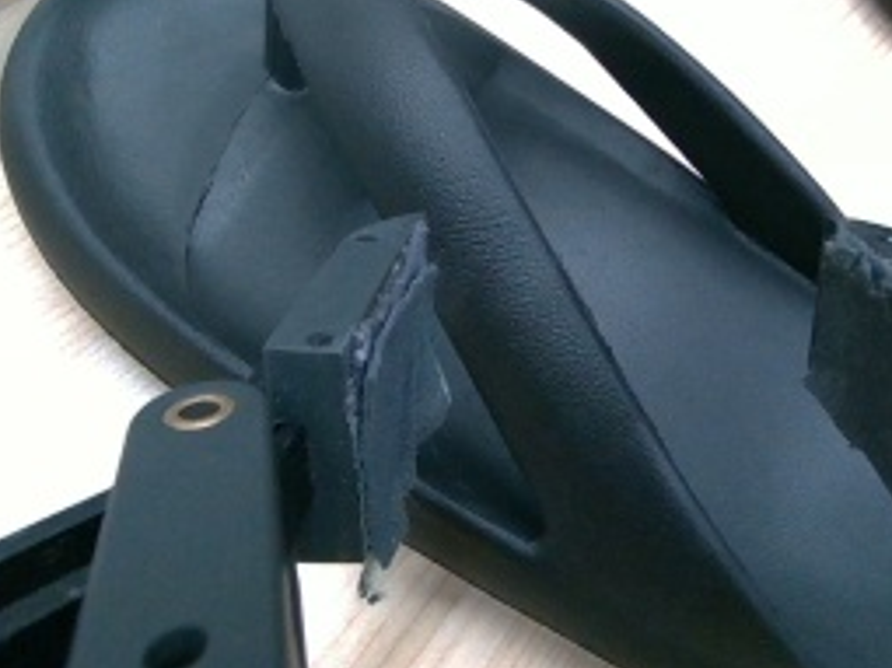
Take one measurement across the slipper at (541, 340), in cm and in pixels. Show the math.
True span: about 11.5 cm
Endpoints: (411, 535), (715, 82)
Apparent span = sqrt((715 - 411)^2 + (535 - 82)^2) = 546 px
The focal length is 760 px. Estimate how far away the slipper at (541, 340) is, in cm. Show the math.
Depth = focal length * true span / apparent span = 760 * 11.5 / 546 = 16.0 cm
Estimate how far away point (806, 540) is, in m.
0.158
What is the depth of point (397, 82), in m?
0.134
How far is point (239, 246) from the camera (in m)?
0.160
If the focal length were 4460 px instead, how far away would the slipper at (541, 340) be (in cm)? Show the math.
Depth = focal length * true span / apparent span = 4460 * 11.5 / 546 = 93.9 cm
